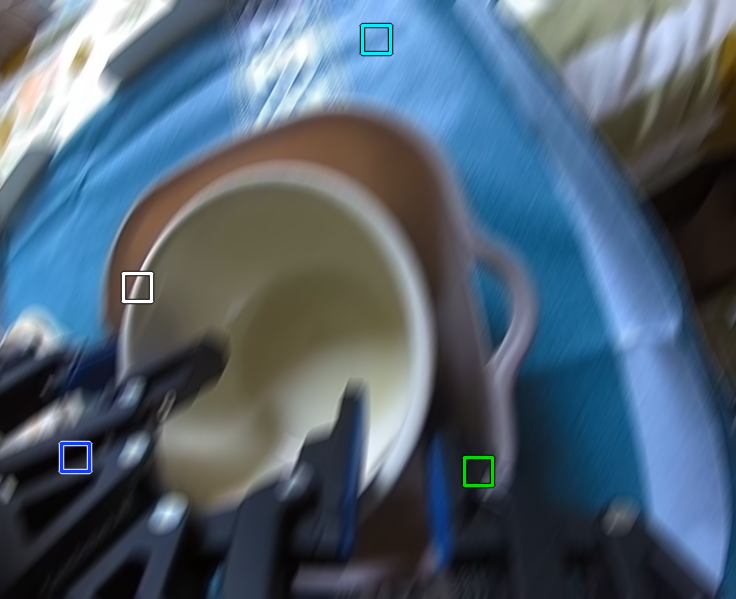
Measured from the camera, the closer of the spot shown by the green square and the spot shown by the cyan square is the spot shown by the green square.
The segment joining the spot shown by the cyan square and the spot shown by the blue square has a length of 0.23 metres.
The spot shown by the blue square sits 0.08 metres from the camera.
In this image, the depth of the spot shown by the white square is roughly 0.14 metres.
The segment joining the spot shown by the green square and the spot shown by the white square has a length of 0.13 metres.
